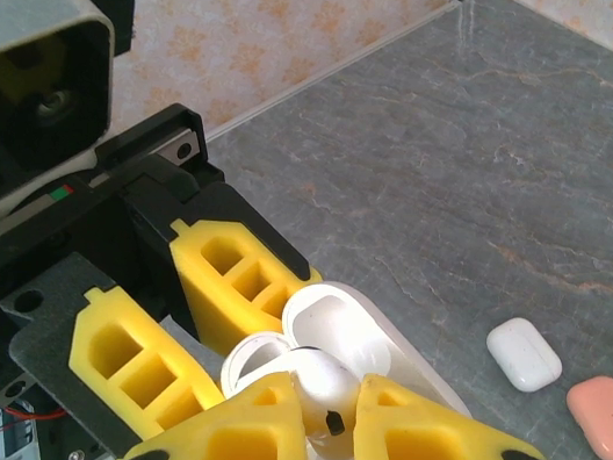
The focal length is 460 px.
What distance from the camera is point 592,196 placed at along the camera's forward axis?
0.455 meters

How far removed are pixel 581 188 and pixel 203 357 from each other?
1.414ft

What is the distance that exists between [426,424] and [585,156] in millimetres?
520

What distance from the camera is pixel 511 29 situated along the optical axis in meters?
0.634

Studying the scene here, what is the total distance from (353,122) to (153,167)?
0.495m

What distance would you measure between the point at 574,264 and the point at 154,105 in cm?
57.9

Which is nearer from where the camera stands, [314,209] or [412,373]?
[412,373]

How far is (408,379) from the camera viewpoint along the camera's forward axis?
0.344ft

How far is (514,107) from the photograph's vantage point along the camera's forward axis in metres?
0.550

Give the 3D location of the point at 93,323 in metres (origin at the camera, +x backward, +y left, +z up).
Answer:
(-0.107, 0.049, -0.021)

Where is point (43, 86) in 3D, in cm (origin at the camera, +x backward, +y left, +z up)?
(-8.3, 4.7, 2.6)

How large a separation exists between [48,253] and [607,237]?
47.5 centimetres

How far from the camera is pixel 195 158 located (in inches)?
6.32

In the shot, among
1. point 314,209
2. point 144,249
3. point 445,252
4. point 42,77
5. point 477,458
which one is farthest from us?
point 314,209

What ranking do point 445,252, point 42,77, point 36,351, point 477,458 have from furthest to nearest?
point 445,252 → point 36,351 → point 42,77 → point 477,458

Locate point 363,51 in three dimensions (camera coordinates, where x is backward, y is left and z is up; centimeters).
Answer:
(-68.6, -8.8, 27.2)

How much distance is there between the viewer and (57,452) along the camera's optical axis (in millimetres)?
437

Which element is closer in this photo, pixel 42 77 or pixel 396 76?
pixel 42 77

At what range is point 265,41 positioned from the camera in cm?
68.1

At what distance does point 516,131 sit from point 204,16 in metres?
0.433

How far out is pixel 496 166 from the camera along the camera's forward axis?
0.506m

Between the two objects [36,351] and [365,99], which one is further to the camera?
[365,99]

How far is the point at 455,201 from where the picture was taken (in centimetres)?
49.3
